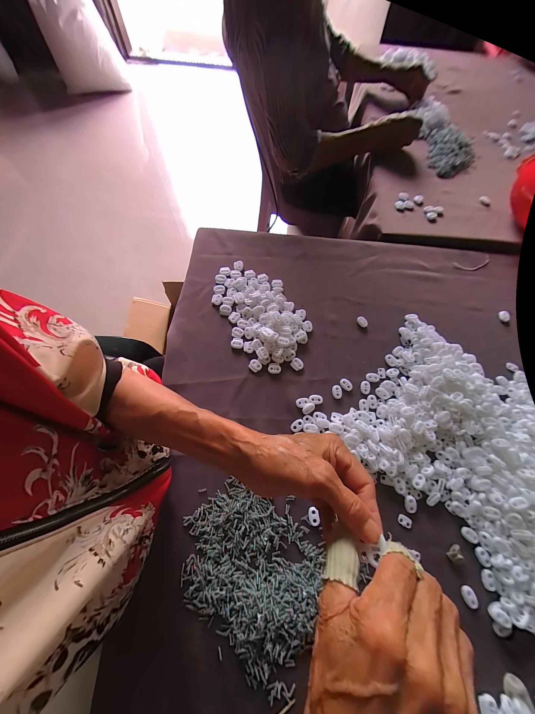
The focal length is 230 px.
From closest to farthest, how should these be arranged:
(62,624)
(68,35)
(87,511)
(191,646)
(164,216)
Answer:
(62,624) < (87,511) < (191,646) < (164,216) < (68,35)

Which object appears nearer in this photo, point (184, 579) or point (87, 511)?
point (87, 511)

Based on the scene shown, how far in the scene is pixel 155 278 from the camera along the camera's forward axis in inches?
46.66

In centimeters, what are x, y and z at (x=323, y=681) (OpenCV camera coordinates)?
(3.1, 17.7, 12.8)

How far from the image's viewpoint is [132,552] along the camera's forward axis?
271 millimetres

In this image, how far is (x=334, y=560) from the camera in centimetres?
16.6

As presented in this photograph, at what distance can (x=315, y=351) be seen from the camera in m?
0.42

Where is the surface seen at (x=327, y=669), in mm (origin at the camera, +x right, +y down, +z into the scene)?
(33, 173, 130)

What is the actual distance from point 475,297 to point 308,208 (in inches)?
22.39

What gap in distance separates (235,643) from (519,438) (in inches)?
19.05

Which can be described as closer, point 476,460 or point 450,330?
point 476,460

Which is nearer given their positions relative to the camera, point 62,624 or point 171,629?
point 62,624

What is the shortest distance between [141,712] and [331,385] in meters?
0.42

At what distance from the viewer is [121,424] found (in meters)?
0.26

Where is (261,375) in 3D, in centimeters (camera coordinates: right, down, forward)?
(-1.1, 3.1, 39.9)

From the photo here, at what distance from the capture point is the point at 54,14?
1198 mm

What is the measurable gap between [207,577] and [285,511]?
0.12 metres

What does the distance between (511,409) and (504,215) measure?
1.445ft

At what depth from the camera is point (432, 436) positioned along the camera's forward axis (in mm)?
353

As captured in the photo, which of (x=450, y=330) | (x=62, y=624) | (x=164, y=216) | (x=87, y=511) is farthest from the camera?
(x=164, y=216)

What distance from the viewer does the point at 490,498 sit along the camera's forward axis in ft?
1.09

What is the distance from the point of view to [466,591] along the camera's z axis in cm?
30.5

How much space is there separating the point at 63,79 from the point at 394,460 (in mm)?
2598
